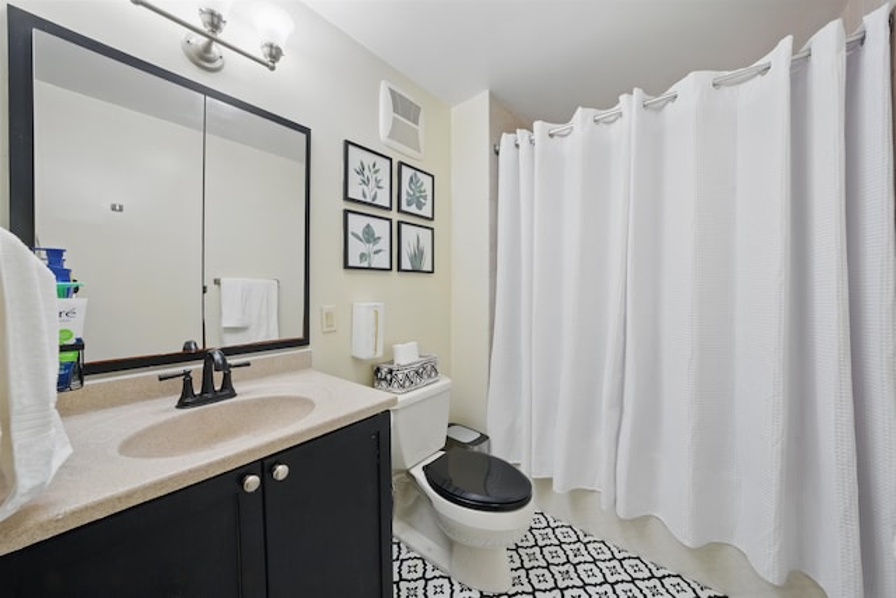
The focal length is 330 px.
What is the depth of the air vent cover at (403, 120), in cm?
160.1
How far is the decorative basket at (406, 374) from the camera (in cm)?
142.9
